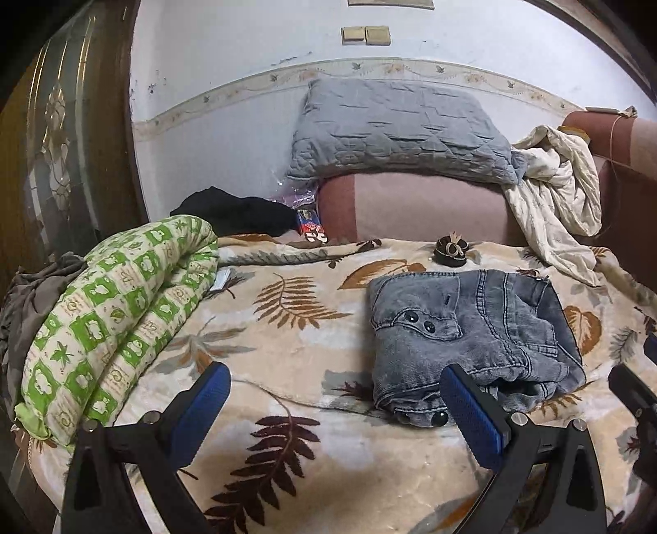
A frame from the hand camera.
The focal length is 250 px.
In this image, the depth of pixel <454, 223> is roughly 563 millimetres.
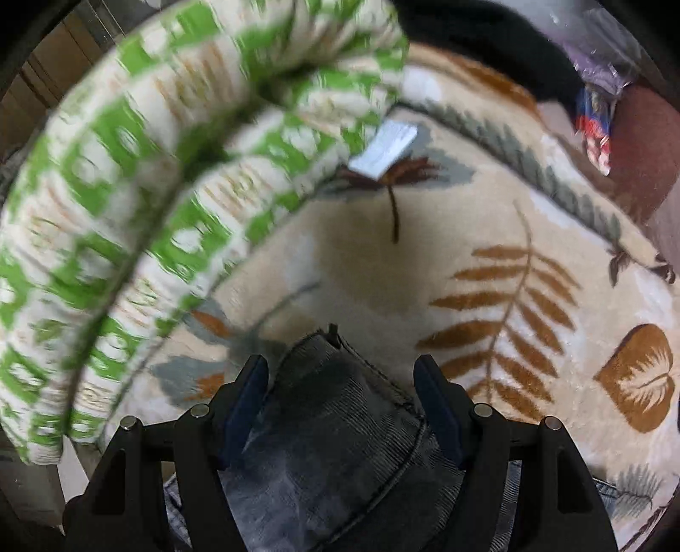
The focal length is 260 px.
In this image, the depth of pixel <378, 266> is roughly 150 millimetres.
